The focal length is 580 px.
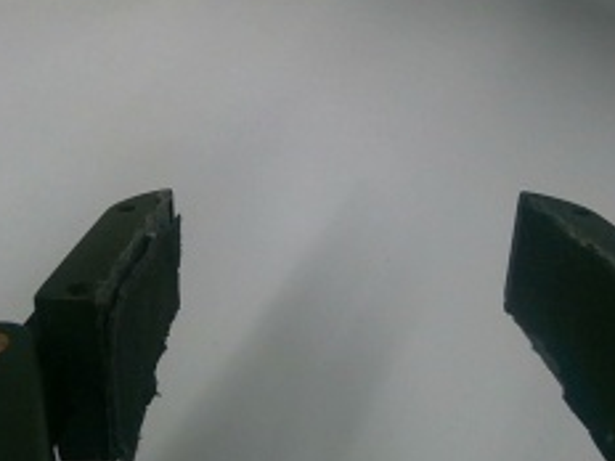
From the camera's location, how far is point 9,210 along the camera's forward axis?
7.28 inches

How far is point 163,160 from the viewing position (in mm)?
204

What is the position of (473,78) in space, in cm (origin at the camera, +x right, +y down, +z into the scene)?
(7.3, -6.8, 25.3)

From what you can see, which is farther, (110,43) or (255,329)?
(110,43)

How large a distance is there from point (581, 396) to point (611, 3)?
28.6 cm

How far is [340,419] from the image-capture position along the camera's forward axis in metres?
0.171

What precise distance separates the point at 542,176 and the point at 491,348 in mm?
80

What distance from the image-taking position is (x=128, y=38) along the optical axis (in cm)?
23.0

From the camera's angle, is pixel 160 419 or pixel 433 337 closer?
pixel 160 419

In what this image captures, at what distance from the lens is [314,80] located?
23.6 centimetres

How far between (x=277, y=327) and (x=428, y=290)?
54 millimetres

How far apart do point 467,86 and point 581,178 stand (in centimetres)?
6.1

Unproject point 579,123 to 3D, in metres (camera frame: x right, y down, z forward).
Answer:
(0.118, -0.047, 0.251)

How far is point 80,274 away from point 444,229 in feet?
0.518

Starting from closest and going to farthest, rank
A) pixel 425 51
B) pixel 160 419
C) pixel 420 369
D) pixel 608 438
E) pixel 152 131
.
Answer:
1. pixel 608 438
2. pixel 160 419
3. pixel 420 369
4. pixel 152 131
5. pixel 425 51

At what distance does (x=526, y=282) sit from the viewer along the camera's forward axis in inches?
3.84

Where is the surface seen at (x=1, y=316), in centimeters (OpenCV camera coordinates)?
(-9.1, 2.5, 16.8)

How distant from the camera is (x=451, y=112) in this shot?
0.240 m

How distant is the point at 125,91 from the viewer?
21.7cm

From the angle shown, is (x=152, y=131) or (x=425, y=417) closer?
(x=425, y=417)

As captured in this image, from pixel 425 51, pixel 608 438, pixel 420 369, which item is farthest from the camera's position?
pixel 425 51

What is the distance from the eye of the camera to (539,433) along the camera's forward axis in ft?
0.591

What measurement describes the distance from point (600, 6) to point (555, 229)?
0.264 meters
